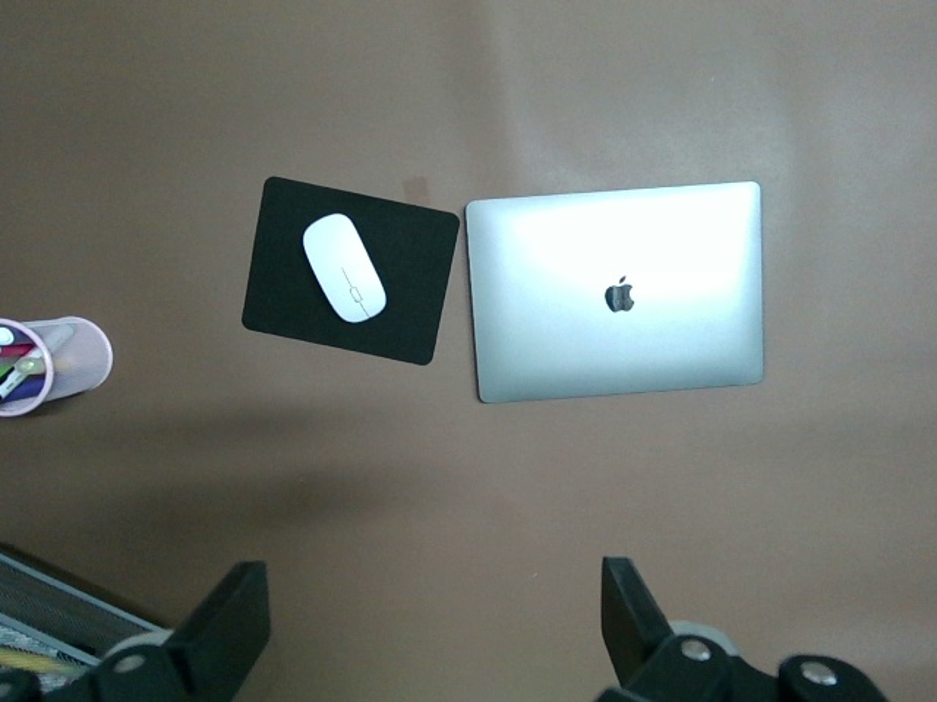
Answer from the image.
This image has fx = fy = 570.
Operator: If the white mouse started tipping sideways toward the silver-grey laptop, which side of the white mouse, right or left as the camera sees it, would need a brace?
(A) right (B) left
Robot: (A) right
Operator: If a tool sweeps the white mouse rightward in the camera image, does the white mouse get closer to the silver-grey laptop?
(A) yes (B) no
Robot: (A) yes
Operator: When sorting by increasing size, is it an error if the silver-grey laptop comes earlier than the white mouse?
(A) yes (B) no
Robot: (A) yes
